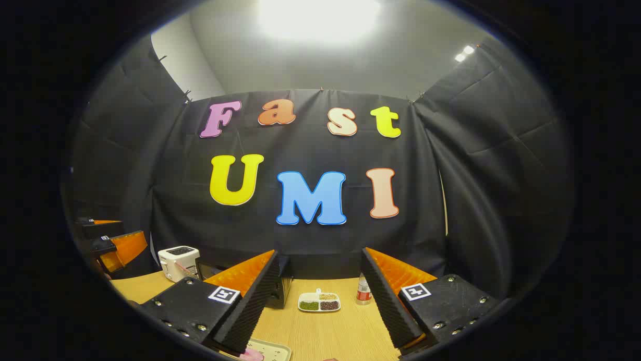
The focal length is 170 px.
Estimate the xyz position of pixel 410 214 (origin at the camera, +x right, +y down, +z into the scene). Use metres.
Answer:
(0.476, 0.200, 0.776)

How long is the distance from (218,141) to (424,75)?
273.6cm

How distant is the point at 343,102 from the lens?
0.990 meters

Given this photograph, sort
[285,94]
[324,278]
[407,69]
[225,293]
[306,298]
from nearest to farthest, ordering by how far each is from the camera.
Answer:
[225,293]
[306,298]
[324,278]
[285,94]
[407,69]

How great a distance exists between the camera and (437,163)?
0.821 metres

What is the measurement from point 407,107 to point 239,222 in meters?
1.368

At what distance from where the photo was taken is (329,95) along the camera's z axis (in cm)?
100.8

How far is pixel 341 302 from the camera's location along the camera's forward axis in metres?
0.467

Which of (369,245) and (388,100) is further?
(388,100)

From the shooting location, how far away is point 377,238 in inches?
29.00

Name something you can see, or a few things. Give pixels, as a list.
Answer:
- light wooden table [321,332]

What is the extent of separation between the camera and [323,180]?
79.9cm

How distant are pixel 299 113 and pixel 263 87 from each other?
5.589ft

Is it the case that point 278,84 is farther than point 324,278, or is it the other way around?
point 278,84

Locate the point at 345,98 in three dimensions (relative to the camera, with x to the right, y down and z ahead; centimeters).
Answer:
(17.4, -63.8, 100.7)

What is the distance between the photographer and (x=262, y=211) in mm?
739

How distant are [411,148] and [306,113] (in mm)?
679

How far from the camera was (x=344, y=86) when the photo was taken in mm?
2076
